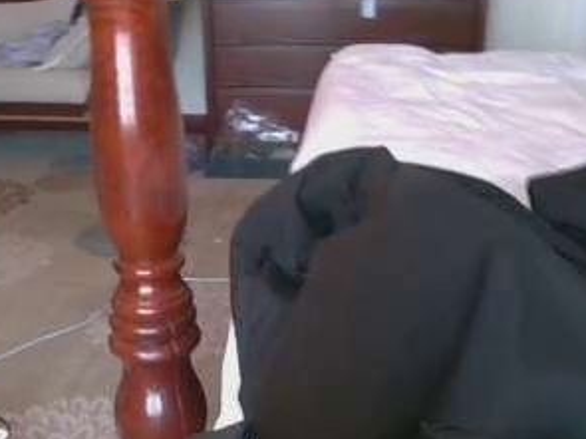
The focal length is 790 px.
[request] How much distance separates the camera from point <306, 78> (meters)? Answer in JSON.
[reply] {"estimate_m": 3.36}
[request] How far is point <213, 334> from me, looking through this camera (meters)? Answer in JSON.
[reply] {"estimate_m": 1.89}
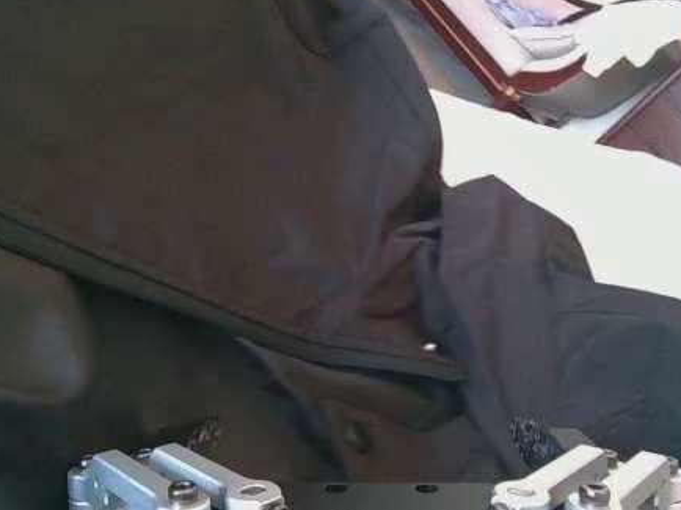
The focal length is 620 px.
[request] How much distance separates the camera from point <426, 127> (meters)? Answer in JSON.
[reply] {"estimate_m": 0.36}
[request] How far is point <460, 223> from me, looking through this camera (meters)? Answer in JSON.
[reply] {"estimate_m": 0.34}
